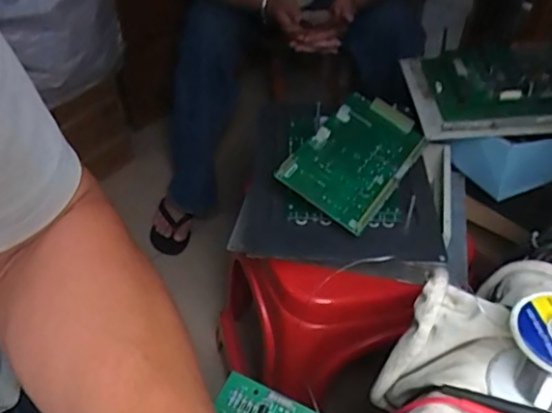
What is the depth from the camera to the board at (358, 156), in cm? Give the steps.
Opposite edges: (393, 106), (317, 208)
Physical size across the line of sight ≈ 15.6 cm
Size in the image = √((393 - 317)² + (208 - 106)²) = 127 px
Focal length ≈ 560 px
Depth = focal length · physical size / size in the image = 560 · 15.6 / 127 = 68.8 cm
